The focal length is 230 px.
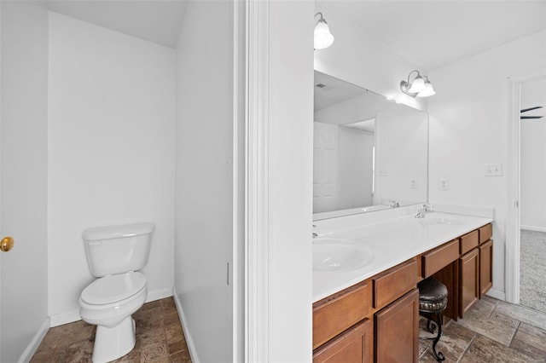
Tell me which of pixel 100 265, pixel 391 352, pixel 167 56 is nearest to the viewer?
pixel 391 352

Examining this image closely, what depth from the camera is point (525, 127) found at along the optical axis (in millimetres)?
4406

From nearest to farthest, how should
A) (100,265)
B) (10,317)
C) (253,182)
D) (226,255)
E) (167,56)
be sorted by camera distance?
(253,182), (226,255), (10,317), (100,265), (167,56)

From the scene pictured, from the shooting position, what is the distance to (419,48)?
212cm

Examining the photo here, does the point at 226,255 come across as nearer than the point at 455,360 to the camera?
Yes

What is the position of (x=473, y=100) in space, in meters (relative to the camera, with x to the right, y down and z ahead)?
(1.99, -0.81, 2.26)

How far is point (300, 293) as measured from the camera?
2.24ft

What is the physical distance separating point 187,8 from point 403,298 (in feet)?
7.34

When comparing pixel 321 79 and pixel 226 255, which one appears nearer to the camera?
pixel 226 255

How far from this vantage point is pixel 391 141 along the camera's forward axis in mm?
2139

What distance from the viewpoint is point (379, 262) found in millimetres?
1033

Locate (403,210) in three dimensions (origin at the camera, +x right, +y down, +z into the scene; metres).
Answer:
(1.25, 0.28, 2.20)

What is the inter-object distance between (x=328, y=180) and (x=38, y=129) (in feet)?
6.75

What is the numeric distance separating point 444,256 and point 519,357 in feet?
2.73

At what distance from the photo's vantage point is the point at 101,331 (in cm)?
144

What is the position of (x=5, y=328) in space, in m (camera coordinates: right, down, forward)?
(-1.43, 0.78, 1.22)

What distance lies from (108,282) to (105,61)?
1.76 m

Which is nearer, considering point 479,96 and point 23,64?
point 23,64

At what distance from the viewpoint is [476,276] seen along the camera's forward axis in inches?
74.3

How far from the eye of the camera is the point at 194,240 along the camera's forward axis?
4.66 ft

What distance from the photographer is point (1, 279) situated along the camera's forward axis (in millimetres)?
1179

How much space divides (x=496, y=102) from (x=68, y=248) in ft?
12.8

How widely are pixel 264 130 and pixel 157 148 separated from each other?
6.08 feet
